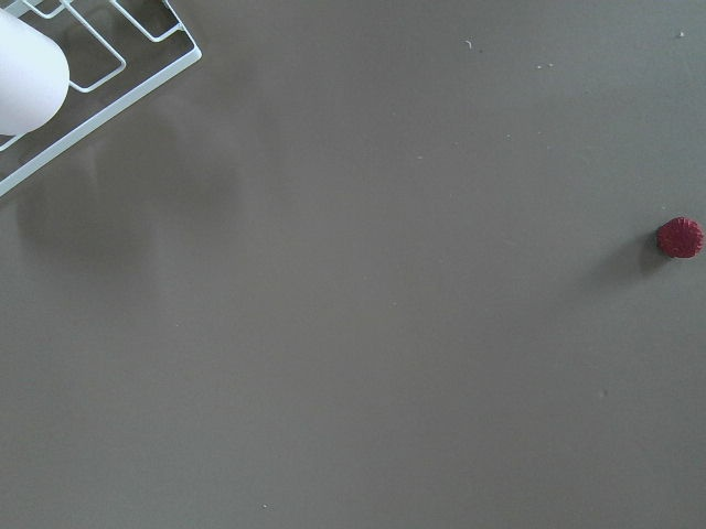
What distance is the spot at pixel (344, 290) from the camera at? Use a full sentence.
The spot at pixel (344, 290) lies at roughly 16.2 inches from the camera.
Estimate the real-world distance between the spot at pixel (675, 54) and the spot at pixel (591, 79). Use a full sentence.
Between the spot at pixel (675, 54) and the spot at pixel (591, 79), the distance is 2.9 inches.
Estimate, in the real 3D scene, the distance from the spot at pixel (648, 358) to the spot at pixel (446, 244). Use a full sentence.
The estimated distance from the spot at pixel (446, 244) to the spot at pixel (648, 358) is 7.1 inches.
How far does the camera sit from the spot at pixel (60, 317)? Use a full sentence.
The distance from the camera to the spot at pixel (60, 317) comes out to 16.4 inches.
